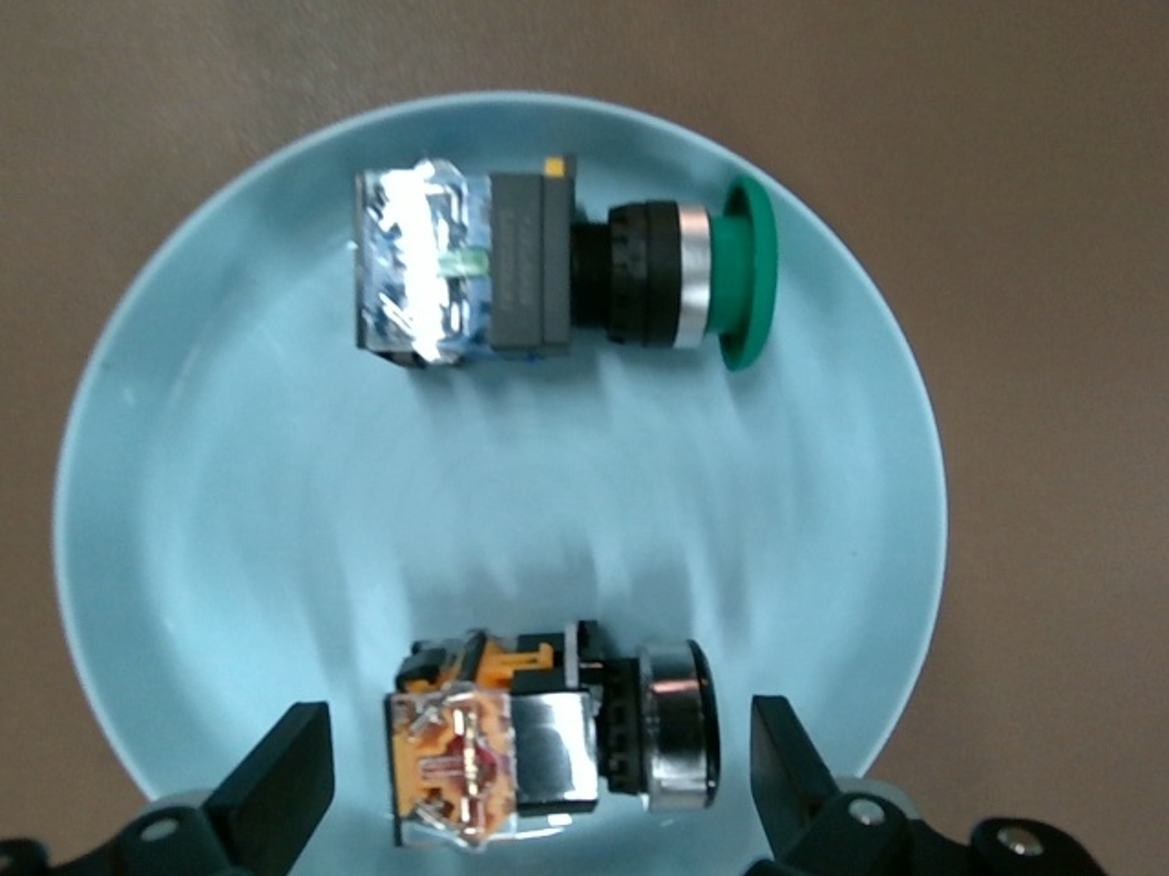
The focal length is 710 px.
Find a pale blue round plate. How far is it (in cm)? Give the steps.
Location: (201, 546)
Endpoints: (57, 484), (945, 484)
Size in pixels = 945 - 57 = 888 px
Actual size: about 18.3 cm
Distance = focal length * actual size / size in pixels = 710 * 18.3 / 888 = 14.6 cm
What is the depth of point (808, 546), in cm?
17.2
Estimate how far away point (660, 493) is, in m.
0.169
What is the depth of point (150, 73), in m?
0.151
